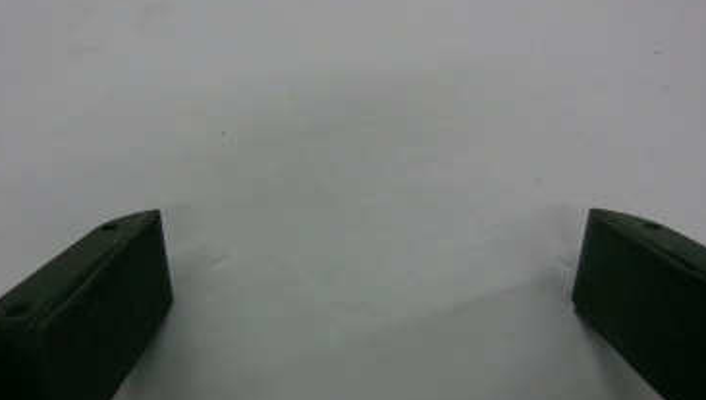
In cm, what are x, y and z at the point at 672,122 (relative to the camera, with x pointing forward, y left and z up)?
(14.9, -11.1, 2.7)

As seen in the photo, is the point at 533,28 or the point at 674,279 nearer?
the point at 674,279

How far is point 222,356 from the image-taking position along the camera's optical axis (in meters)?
0.116

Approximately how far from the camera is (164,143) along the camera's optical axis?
13.8cm

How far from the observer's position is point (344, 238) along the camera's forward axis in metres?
0.129

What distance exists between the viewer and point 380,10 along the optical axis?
0.161 meters

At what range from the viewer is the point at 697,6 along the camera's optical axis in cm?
16.8

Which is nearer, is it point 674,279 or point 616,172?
point 674,279

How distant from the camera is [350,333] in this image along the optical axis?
12.0cm

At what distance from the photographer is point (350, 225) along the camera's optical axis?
0.131 m

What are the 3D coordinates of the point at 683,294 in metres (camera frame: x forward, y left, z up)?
(0.064, -0.050, -0.014)

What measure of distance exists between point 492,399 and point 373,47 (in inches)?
4.78

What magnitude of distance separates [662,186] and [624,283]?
0.280 feet

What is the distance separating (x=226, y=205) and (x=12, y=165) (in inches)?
2.90

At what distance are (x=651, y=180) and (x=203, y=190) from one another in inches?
5.77

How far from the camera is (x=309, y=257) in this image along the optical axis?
0.127 meters

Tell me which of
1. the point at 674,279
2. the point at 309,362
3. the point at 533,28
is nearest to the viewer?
the point at 674,279

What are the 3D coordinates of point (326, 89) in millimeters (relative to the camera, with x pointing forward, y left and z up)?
(148, 9, 39)

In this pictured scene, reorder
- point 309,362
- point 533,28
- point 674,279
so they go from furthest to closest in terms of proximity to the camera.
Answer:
point 533,28 → point 309,362 → point 674,279

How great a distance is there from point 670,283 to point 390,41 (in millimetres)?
120

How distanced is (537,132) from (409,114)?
0.044 metres

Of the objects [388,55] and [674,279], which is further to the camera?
[388,55]

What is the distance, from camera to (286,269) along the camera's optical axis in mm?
126
